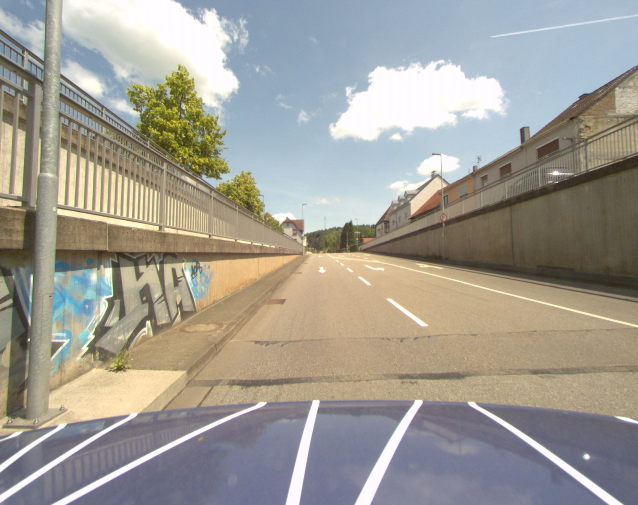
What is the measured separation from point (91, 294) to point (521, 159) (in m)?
31.3

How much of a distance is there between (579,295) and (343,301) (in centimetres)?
669

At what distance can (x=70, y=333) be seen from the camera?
3227mm

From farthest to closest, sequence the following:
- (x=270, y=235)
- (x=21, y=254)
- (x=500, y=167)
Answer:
1. (x=500, y=167)
2. (x=270, y=235)
3. (x=21, y=254)

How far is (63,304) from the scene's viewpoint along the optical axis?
3.12 meters

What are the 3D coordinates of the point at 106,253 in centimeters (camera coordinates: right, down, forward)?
(-258, 1, 366)

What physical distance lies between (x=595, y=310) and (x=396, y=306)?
430 cm

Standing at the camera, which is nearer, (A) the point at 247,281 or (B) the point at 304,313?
(B) the point at 304,313

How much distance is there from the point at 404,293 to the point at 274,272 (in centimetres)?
958

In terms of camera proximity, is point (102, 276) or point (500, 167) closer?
point (102, 276)

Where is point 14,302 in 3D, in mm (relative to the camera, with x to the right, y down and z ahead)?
(-2667, 431, 2638)

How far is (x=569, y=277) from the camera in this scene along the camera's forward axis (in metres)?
11.3

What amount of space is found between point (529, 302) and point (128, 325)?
901cm

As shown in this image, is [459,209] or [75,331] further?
[459,209]

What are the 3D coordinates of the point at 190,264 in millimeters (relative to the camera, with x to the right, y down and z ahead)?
(-2646, 240, 6214)

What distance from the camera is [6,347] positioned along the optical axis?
2568 mm

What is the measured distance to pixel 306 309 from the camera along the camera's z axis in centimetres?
811

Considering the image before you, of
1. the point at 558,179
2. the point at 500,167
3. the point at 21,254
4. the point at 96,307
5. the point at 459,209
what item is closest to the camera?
the point at 21,254

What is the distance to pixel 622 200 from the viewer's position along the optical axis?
392 inches

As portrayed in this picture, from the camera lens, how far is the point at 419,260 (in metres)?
26.8

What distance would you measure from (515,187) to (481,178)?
61.1ft

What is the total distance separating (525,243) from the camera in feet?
48.1

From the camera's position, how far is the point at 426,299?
8.83 metres
